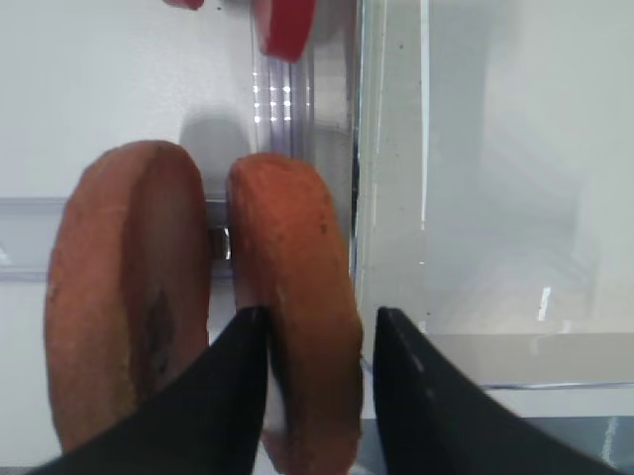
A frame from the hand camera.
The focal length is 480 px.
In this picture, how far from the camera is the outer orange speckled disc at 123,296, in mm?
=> 98 mm.
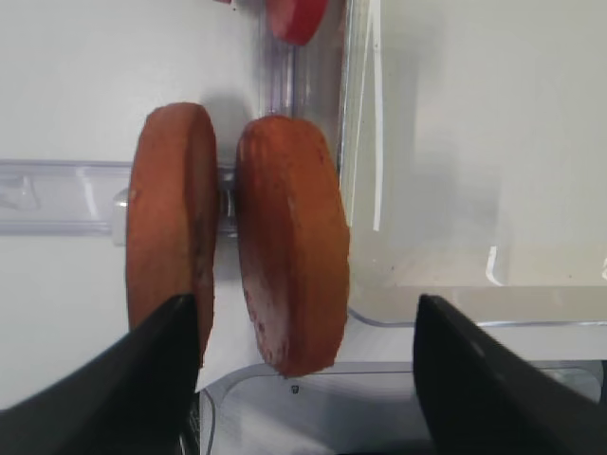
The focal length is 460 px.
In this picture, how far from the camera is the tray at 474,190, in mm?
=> 233 mm.
